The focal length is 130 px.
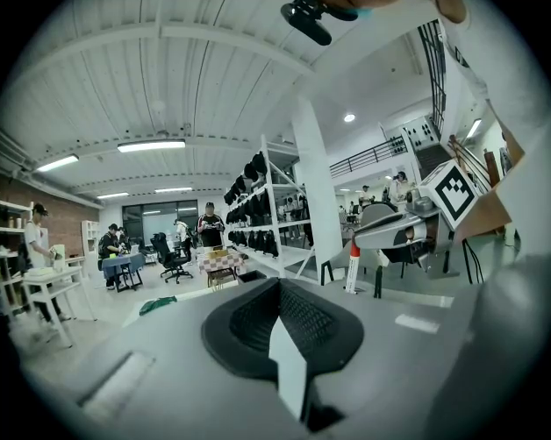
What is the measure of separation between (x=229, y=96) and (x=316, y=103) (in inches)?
148.51

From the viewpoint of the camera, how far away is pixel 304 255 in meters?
1.50

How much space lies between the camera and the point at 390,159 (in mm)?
4509

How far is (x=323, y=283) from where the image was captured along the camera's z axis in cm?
107.2

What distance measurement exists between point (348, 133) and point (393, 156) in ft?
8.67

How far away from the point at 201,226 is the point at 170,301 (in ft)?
7.47

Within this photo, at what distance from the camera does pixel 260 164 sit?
123.3cm

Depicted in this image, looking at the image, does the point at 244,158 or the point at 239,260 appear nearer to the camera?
the point at 239,260

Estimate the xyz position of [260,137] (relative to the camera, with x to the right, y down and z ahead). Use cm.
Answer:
(-32.2, -171.9, 245.9)

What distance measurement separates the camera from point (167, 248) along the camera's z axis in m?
2.59

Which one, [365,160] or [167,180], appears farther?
[365,160]

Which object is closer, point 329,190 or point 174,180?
point 329,190

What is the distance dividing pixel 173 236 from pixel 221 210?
203.6cm

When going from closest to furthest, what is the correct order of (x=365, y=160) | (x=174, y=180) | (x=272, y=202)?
(x=272, y=202) → (x=174, y=180) → (x=365, y=160)

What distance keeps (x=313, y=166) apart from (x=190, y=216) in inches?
184.56

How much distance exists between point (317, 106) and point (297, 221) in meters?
4.75

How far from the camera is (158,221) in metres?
3.83

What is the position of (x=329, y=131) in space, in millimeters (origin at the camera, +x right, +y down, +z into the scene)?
(2615, -4283, 5423)

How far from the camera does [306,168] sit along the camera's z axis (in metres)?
1.39

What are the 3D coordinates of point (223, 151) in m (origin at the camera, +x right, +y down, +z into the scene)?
(-1.237, -1.622, 2.792)

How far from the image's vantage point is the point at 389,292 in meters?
0.82

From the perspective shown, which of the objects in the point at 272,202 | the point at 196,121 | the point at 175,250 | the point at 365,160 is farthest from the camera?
the point at 365,160

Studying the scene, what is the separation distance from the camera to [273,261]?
146.5 cm
